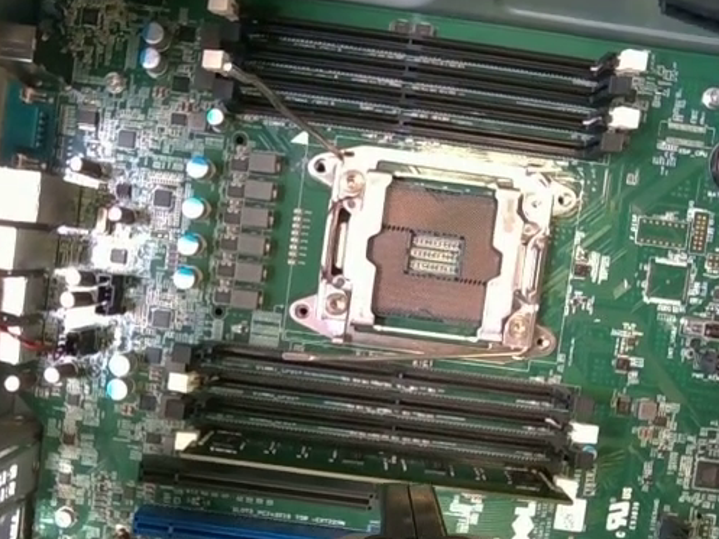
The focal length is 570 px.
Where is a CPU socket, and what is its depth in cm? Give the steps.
Pixel: (434, 250)
Opposite edges: (324, 241), (542, 268)
Span in pixels = sqrt((542 - 324)**2 + (268 - 241)**2) = 220 px
Actual span ~ 8.4 cm
Distance = focal length * actual span / span in pixels = 570 * 8.4 / 220 = 21.8 cm
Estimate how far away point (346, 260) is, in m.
0.217
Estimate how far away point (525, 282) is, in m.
0.218
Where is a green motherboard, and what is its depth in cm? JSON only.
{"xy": [653, 289], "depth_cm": 22.2}
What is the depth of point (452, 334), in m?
0.220
